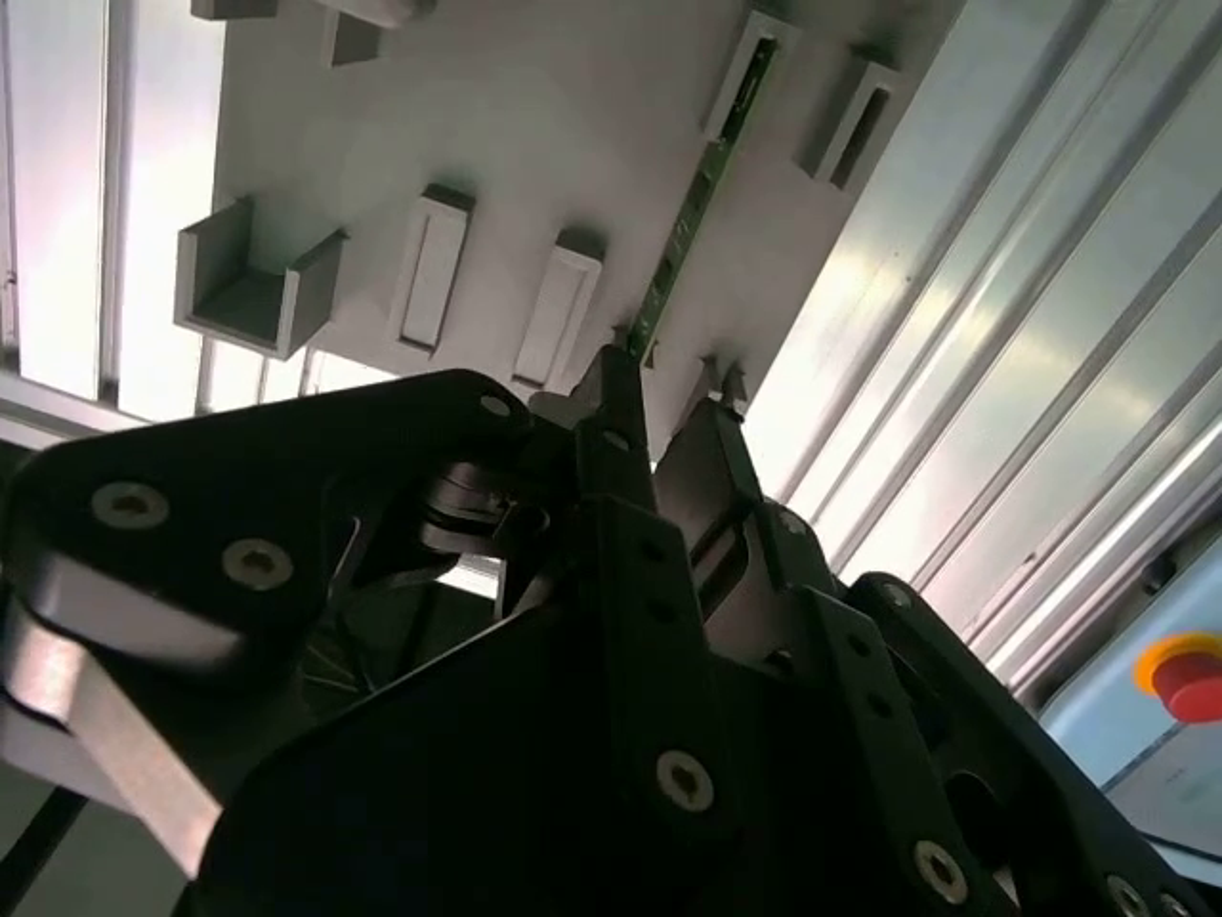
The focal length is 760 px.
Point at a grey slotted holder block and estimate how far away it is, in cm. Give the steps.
Pixel: (256, 310)
Endpoints: (178, 251), (332, 302)
Size in the image = sqrt((332 - 178)**2 + (302 - 251)**2) = 162 px
Actual size ~ 5.0 cm
Depth = focal length * actual size / size in the image = 760 * 5.0 / 162 = 23.5 cm
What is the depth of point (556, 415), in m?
0.129
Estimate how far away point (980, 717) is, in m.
0.101
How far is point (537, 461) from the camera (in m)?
0.116
